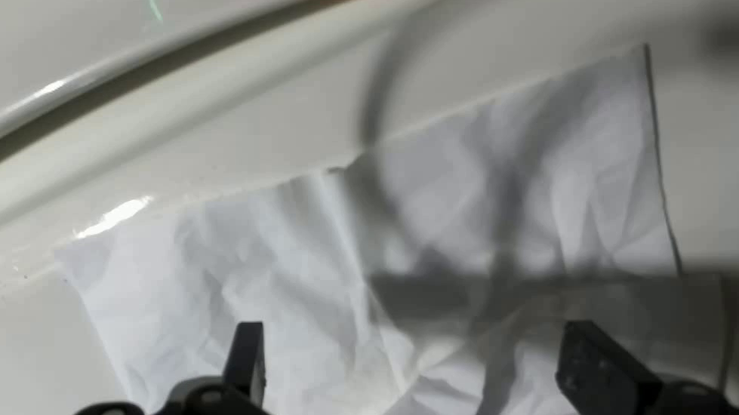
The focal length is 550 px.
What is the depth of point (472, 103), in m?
0.175
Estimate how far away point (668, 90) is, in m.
0.169
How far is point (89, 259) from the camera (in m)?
0.211
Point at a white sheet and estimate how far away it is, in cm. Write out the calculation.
Position in the image: (414, 262)
Endpoints: (130, 396), (665, 218)
Size in the image = √((665 − 130)² + (396 − 218)²) = 564 px
Actual size ≈ 21.5 cm
Depth = focal length × actual size / size in the image = 550 × 21.5 / 564 = 21.0 cm
